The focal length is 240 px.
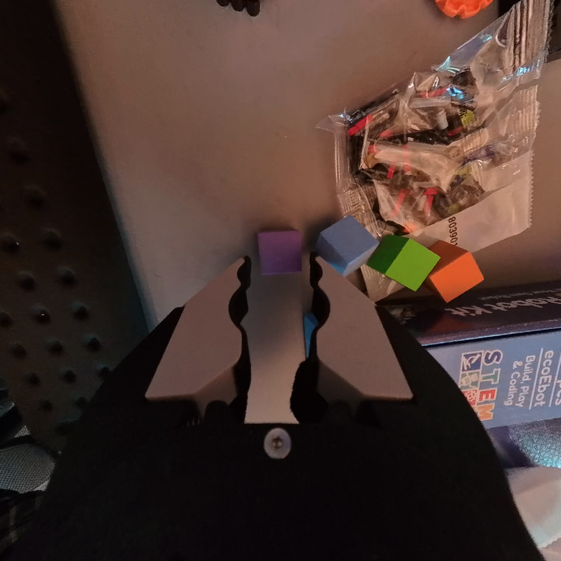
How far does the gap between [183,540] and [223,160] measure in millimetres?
160

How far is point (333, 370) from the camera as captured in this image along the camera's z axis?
2.70 inches

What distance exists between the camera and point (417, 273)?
0.466ft

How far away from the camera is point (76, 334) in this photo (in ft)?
0.48

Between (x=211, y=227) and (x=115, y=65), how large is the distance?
3.84 inches

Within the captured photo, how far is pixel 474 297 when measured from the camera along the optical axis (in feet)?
0.54

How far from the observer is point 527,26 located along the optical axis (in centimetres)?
11.6

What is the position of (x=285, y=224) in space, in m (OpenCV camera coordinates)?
(0.003, -0.038, 0.159)

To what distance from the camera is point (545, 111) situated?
0.15 metres

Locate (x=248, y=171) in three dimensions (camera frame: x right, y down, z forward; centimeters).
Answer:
(-2.0, -6.9, 14.9)

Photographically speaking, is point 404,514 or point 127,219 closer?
point 404,514

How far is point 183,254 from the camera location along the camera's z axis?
0.522ft

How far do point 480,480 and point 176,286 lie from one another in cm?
16.7

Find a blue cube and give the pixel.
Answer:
[346, 242]

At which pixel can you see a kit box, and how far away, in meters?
(500,349), 0.128 meters

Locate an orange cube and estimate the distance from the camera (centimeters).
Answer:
(455, 273), 14.1 centimeters

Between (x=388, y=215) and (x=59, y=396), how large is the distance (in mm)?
250

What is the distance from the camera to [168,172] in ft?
0.48

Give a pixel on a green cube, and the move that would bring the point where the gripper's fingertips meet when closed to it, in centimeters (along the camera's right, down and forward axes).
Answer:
[403,264], offset (7.3, 0.5, -1.3)

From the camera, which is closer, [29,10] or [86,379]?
[29,10]

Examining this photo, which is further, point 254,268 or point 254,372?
point 254,372
